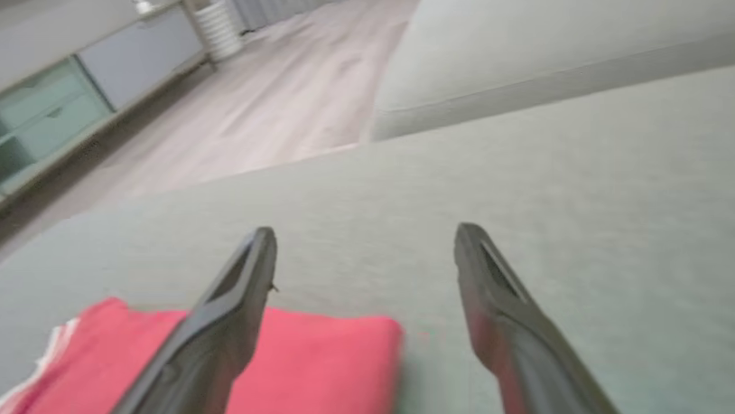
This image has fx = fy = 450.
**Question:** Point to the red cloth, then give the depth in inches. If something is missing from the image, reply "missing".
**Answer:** <314, 403>, 5.9 inches

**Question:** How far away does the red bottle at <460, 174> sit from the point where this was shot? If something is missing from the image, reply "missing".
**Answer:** missing

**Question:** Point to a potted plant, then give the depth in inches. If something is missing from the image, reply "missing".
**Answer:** missing

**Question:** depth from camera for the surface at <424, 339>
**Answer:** Roughly 7.2 inches.

